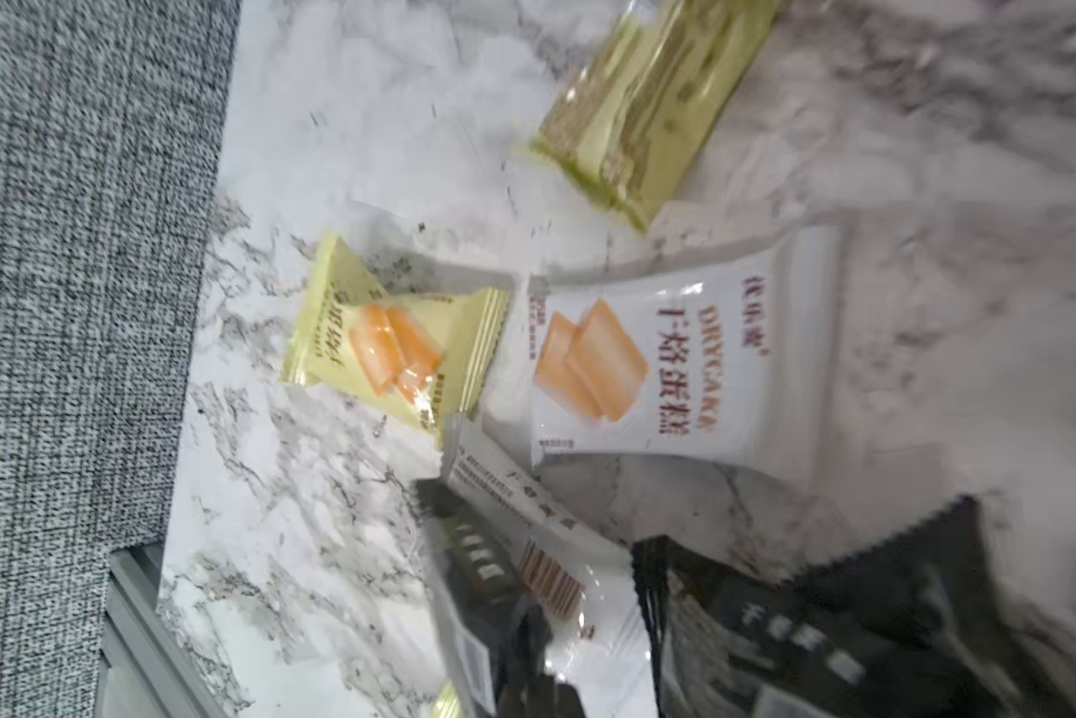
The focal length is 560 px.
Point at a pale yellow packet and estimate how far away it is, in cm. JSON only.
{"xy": [637, 110], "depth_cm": 12.9}
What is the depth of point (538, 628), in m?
0.103
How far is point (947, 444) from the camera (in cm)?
11.5
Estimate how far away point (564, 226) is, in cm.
16.9
